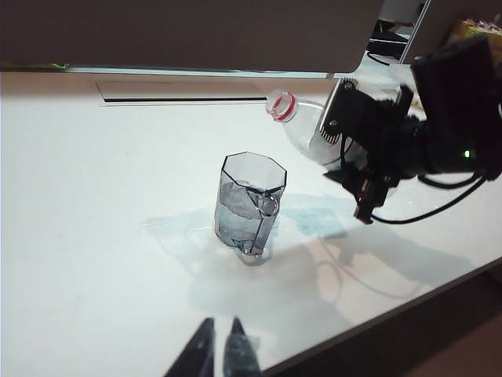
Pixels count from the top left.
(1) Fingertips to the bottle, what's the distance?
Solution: 34.3 cm
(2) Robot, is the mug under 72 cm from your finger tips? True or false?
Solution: true
